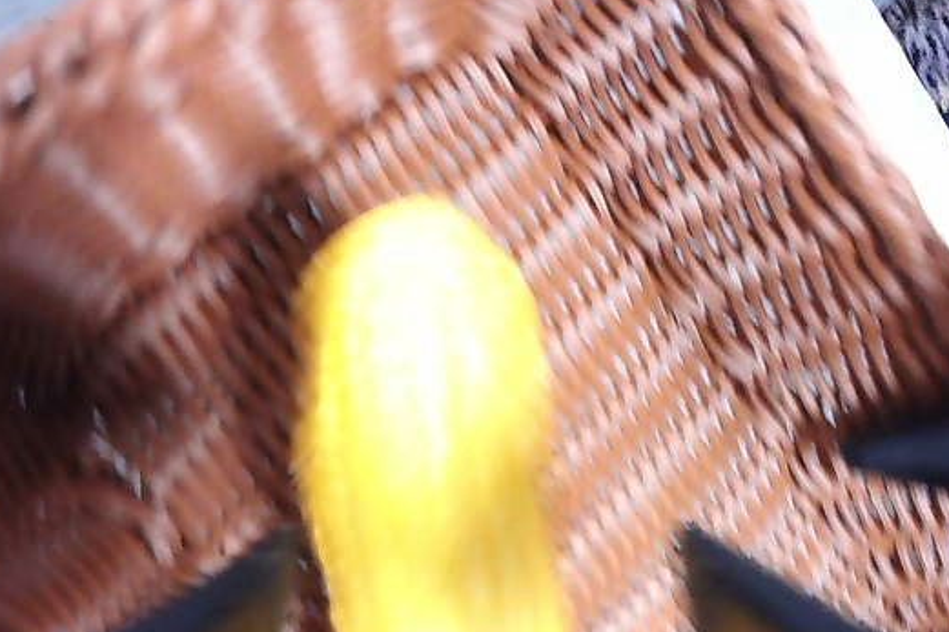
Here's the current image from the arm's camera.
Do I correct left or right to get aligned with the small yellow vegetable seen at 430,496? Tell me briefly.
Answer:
Left, no doubt.
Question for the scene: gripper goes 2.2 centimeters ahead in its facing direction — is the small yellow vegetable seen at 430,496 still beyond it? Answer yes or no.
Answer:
yes
